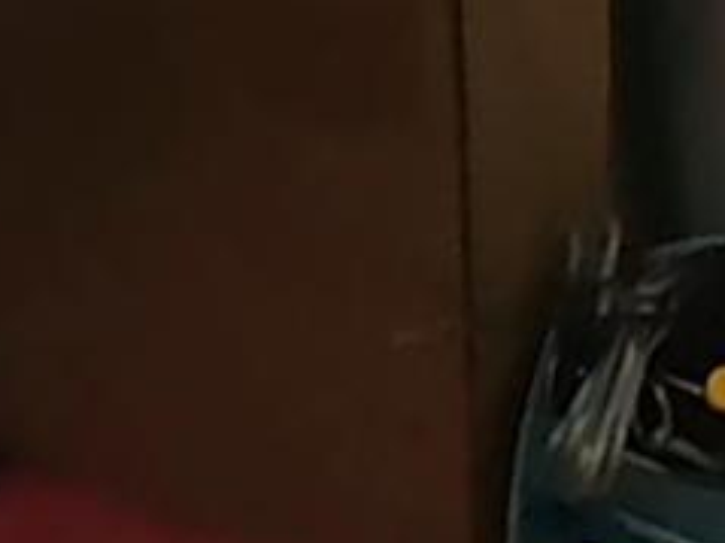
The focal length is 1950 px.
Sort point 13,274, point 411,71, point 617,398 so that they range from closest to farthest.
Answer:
point 411,71, point 617,398, point 13,274

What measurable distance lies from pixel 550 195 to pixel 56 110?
0.147 metres

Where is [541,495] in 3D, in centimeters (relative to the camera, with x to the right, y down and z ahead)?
(5.3, 6.7, 58.1)

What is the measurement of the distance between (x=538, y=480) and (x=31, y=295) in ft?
0.565

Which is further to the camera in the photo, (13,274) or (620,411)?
(13,274)

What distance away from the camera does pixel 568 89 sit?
560mm

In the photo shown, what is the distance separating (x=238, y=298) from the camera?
22.86 inches

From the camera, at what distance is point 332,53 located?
50.6 centimetres

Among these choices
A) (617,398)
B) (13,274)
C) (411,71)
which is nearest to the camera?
(411,71)

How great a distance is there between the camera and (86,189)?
588 mm

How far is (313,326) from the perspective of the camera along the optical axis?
56.9 centimetres

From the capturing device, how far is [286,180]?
543mm

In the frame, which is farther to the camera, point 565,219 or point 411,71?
point 565,219

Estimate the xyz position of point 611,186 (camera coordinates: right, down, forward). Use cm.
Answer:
(7.6, -2.6, 59.2)

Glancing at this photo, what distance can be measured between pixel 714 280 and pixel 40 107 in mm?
203

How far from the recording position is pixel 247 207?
55.9cm

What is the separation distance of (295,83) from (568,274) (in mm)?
118

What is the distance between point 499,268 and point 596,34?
8.4 cm

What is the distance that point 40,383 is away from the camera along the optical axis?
64.8cm

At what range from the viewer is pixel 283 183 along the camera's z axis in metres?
0.544

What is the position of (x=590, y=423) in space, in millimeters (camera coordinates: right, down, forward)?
(65, 44, 561)

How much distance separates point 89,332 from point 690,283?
0.191m

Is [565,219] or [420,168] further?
[565,219]
